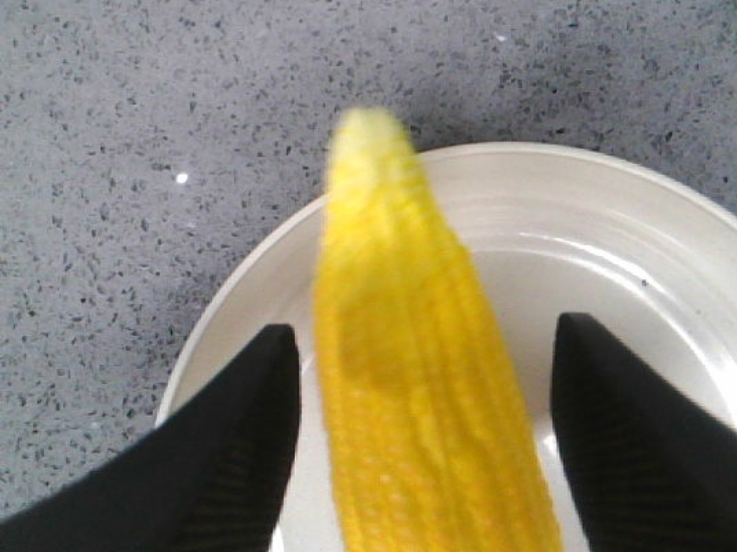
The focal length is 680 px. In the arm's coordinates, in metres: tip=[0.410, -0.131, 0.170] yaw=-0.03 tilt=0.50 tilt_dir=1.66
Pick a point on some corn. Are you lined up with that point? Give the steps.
Corn: at (436, 472)
Where the gripper would land: (427, 355)
Error right in the image ≈ 0.002 m
Error up in the image ≈ -0.020 m
Image right, in the arm's axes = (cos(yaw), sin(yaw)) = (cos(-0.03), sin(-0.03)) = (1.000, -0.030)
Image up, in the arm's axes = (-sin(yaw), cos(yaw)) = (0.030, 1.000)
Move = error right × image right + error up × image up = 0.002 × (1.000, -0.030) + (-0.020) × (0.030, 1.000) = (0.001, -0.020) m
New position = tip + move = (0.410, -0.131) + (0.001, -0.020) = (0.411, -0.151) m
Length of the move = √(0.001² + (-0.020)²) = 0.02002 m
Lined up (within 0.02 m)? 0.02002 ≥ 0.02, so no
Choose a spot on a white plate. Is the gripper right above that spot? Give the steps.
White plate: at (571, 229)
Where the gripper would land: (427, 355)
Error right in the image ≈ 0.040 m
Error up in the image ≈ 0.029 m
Image right, in the arm's axes = (cos(yaw), sin(yaw)) = (cos(-0.03), sin(-0.03)) = (1.000, -0.030)
Image up, in the arm's axes = (-sin(yaw), cos(yaw)) = (0.030, 1.000)
Move = error right × image right + error up × image up = 0.040 × (1.000, -0.030) + 0.029 × (0.030, 1.000) = (0.041, 0.028) m
New position = tip + move = (0.410, -0.131) + (0.041, 0.028) = (0.451, -0.103) m
Length of the move = √(0.041² + 0.028²) = 0.050 m
Lined up (within 0.02 m)? 0.050 ≥ 0.02, so no
